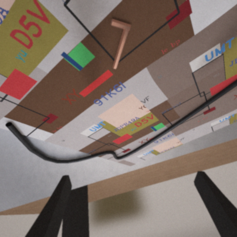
**Question:** I'm wondering how far the hex key at pixel (123, 39) is from pixel (212, 4). Roughly is fine.
**Answer:** 7cm.

**Question:** Give me the range from the camera to pixel (206, 140). Roughly is fine.
**Answer:** 31cm.

**Question:** Which object lies further away from the lens, pixel (128, 130) or the hex key at pixel (123, 39)?
**Answer:** Pixel (128, 130).

